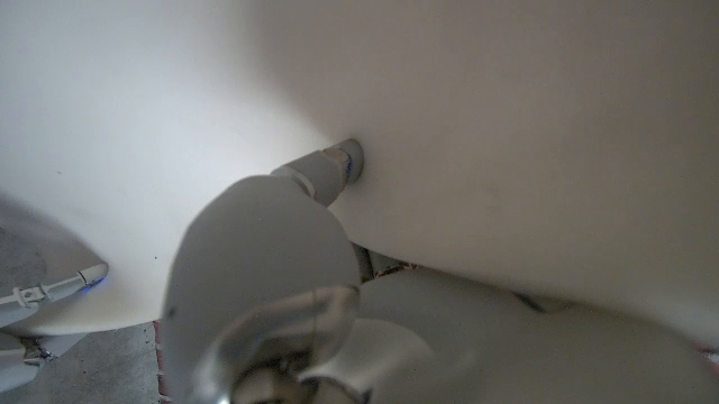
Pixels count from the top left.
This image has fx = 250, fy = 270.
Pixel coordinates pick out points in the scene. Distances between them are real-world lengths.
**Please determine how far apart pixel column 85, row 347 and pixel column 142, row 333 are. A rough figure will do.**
124mm

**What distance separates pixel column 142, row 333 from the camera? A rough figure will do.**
771mm

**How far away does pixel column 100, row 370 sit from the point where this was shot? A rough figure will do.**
680mm

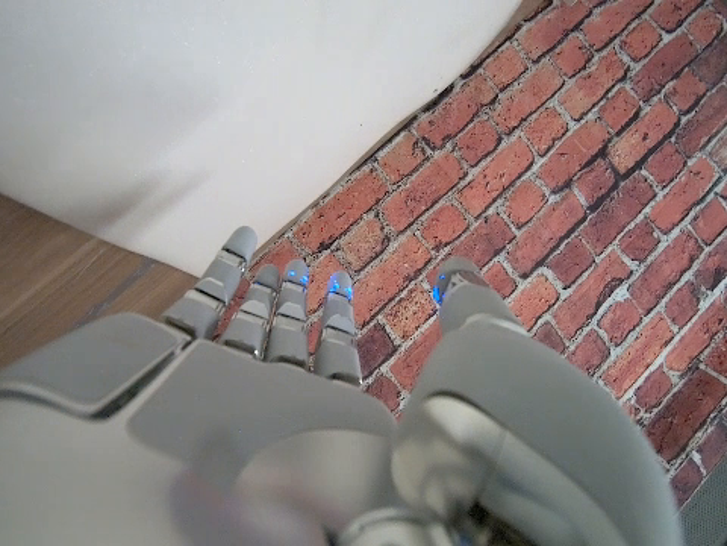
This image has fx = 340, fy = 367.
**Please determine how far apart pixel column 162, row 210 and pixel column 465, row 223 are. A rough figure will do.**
538mm

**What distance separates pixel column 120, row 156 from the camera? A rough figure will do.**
159mm

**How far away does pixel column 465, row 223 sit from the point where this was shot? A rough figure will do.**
648mm

